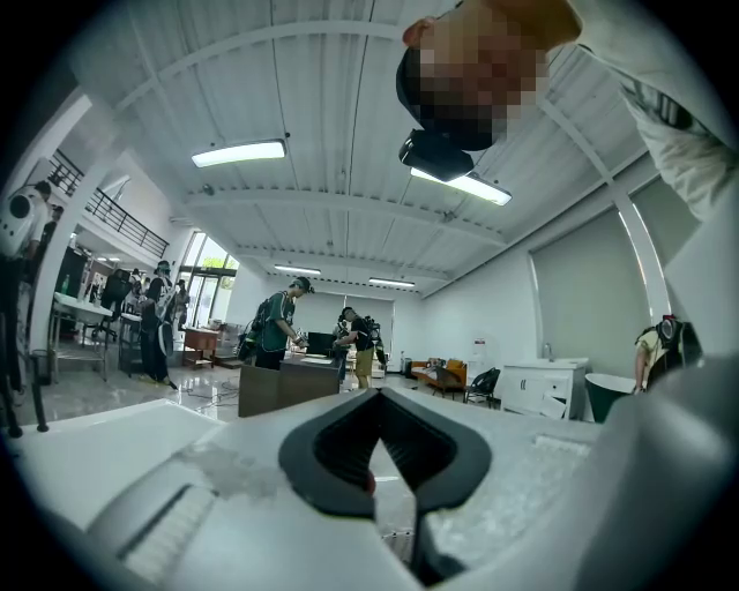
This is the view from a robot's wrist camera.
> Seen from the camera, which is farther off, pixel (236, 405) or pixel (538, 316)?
pixel (538, 316)
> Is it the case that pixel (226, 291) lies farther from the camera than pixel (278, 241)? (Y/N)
Y
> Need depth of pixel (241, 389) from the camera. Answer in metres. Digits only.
1.16
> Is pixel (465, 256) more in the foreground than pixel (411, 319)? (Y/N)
Y
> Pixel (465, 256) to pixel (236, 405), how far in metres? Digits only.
4.83
